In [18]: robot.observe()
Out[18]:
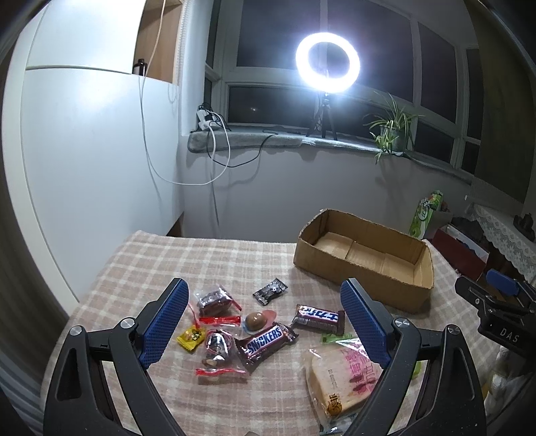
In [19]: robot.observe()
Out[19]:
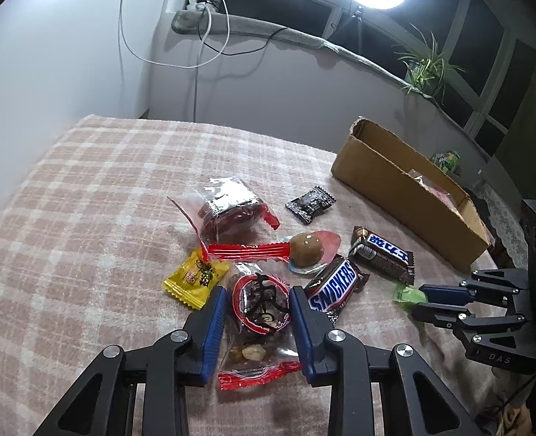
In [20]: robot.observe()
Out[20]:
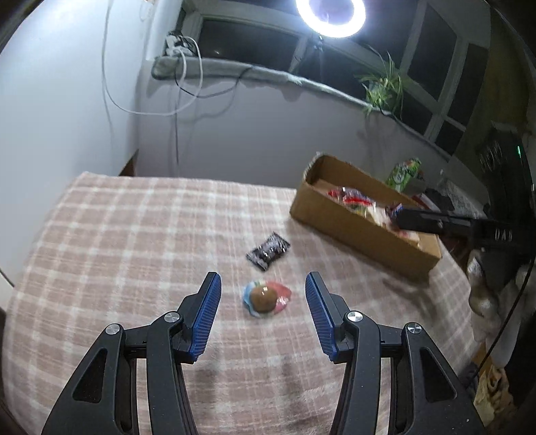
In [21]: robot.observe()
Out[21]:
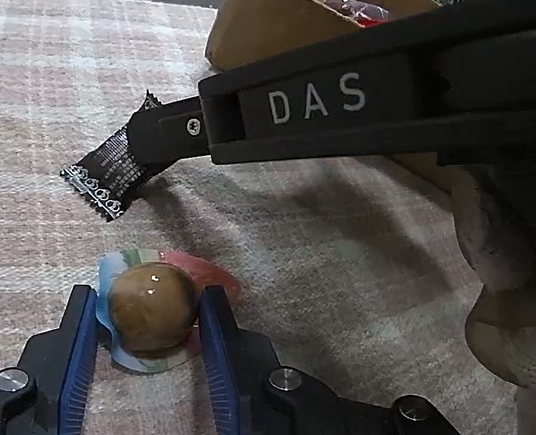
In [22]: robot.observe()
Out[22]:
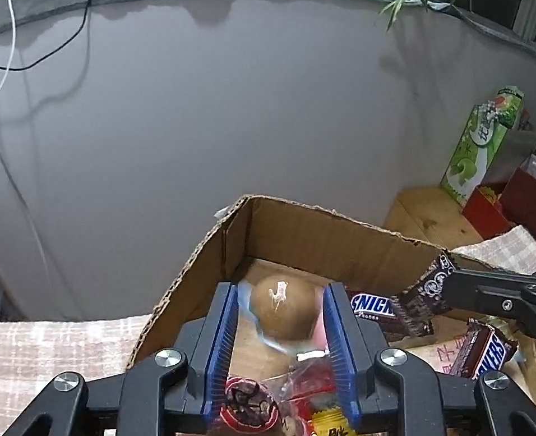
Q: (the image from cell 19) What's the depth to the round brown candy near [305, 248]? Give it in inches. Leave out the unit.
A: 7
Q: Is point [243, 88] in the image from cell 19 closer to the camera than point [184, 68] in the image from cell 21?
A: No
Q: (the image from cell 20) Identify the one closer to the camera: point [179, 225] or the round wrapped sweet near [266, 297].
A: round wrapped sweet near [266, 297]
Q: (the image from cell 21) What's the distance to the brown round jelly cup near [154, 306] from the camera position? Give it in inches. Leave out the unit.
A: 4
